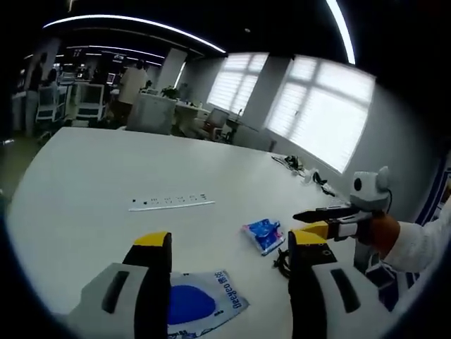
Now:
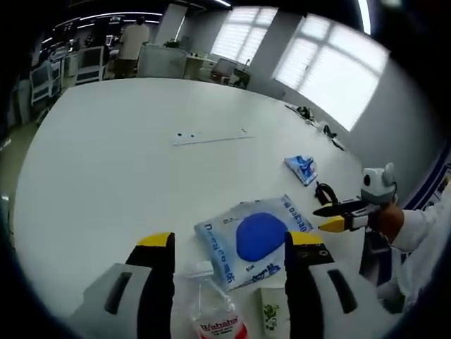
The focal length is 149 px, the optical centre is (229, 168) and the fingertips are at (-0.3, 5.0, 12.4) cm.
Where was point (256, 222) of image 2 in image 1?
[180, 293]
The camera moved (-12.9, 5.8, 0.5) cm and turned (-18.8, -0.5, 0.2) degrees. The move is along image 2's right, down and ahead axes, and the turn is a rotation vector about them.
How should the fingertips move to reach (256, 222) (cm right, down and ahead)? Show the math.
In image 1: (180, 293)
Lens distortion: too large to triangulate
Estimated depth ~ 23.8 cm
Right of the camera ~ 4.5 cm
Down from the camera ~ 9.3 cm
Offset = (right, down, depth) - fingertips = (4.5, 9.3, 23.8) - (-0.3, 5.0, 12.4) = (4.8, 4.3, 11.4) cm
Would the fingertips close on that exact spot? no
